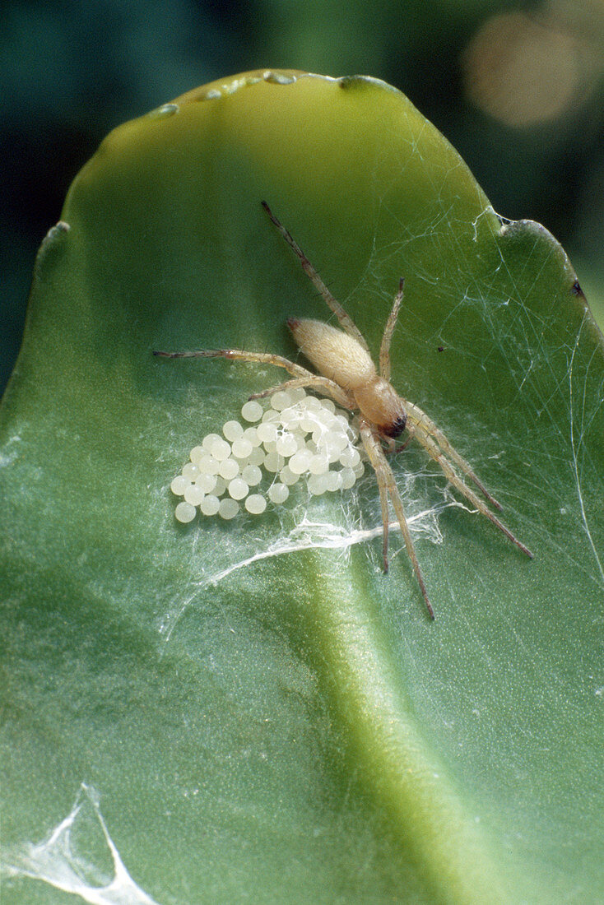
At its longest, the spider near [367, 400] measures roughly 0.022 m.
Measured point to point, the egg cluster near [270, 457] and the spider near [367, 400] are 0.006 m apart.
